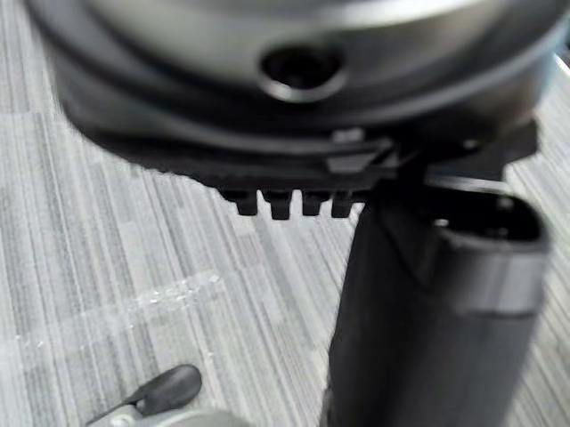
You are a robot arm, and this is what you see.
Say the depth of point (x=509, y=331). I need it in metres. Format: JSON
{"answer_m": 0.041}
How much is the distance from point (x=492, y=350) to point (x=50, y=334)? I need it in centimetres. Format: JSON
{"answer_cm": 70.8}
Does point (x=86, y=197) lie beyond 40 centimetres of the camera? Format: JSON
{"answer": true}
